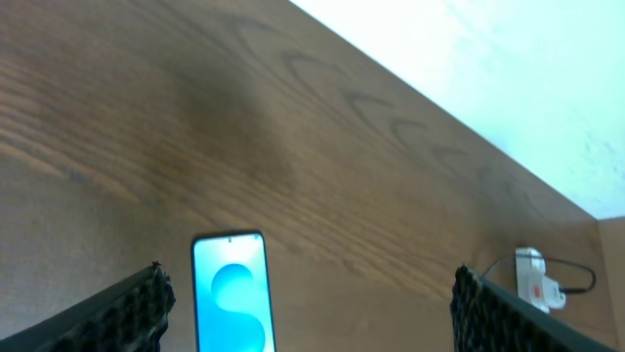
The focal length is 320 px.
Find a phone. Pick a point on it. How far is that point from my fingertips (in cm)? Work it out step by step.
Where the fingertips would meet: at (311, 288), depth: about 9.5 cm
Phone: at (229, 254), depth: about 32.0 cm
Ahead = object depth - fingertip depth = 32.0 - 9.5 = 22.5 cm
Right of the fingertips: about -8.6 cm
Down from the fingertips: about 4.5 cm
Total distance = sqrt(ahead^2 + right^2 + down^2) = sqrt(22.5^2 + (-8.6)^2 + 4.5^2) = 24.5 cm
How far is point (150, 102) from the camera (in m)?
0.325
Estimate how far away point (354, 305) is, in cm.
39.4
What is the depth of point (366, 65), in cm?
52.3
